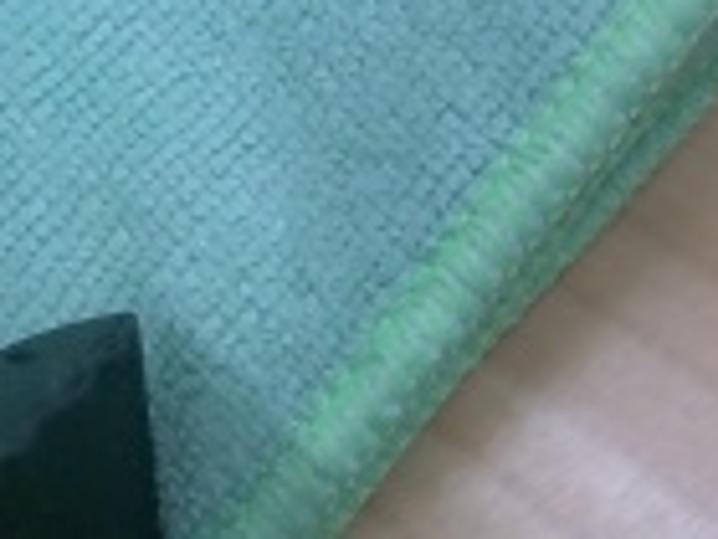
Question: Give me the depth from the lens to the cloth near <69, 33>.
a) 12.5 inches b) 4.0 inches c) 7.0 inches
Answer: b) 4.0 inches

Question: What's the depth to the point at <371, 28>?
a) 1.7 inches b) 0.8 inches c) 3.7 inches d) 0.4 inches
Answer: c) 3.7 inches

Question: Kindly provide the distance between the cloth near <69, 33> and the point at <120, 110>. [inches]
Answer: 0.4 inches

